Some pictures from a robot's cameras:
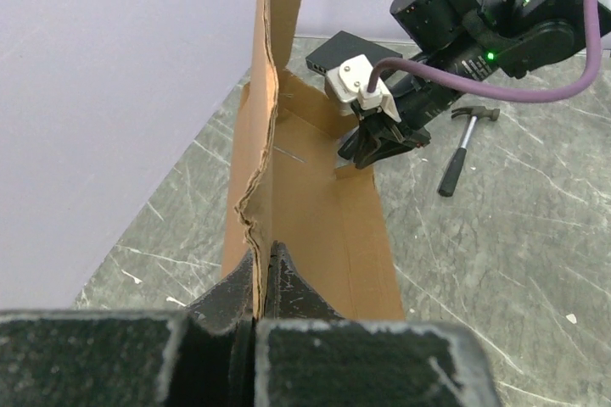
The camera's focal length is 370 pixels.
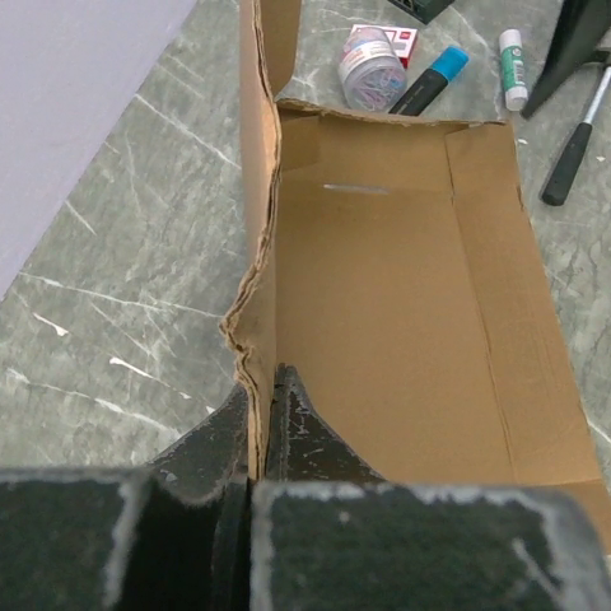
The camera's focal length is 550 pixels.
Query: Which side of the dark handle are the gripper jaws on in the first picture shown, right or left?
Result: left
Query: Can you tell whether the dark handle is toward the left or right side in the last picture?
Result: right
